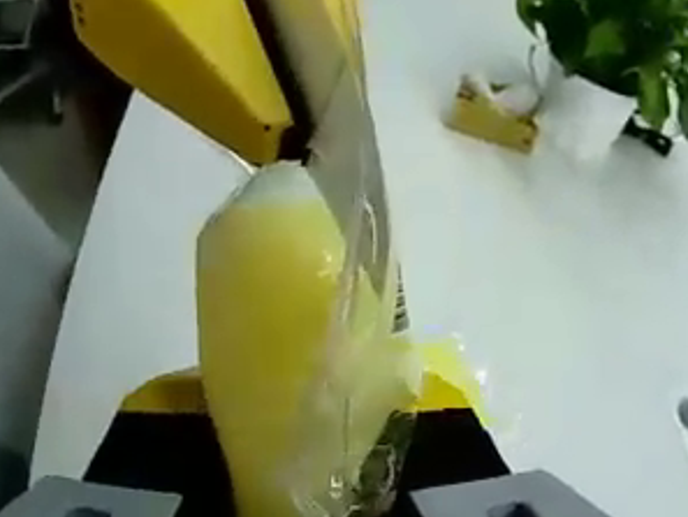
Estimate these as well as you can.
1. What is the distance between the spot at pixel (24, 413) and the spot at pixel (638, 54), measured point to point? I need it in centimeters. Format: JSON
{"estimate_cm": 78.0}
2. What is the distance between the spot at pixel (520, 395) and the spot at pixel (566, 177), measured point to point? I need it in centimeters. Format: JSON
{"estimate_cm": 36.3}
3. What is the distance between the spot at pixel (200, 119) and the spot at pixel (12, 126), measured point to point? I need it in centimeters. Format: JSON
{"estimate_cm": 212.3}
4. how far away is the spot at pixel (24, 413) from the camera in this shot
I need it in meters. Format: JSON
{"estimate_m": 0.347}
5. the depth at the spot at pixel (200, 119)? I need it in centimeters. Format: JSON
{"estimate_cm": 5.9}
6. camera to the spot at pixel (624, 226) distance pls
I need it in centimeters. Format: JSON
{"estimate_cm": 58.7}
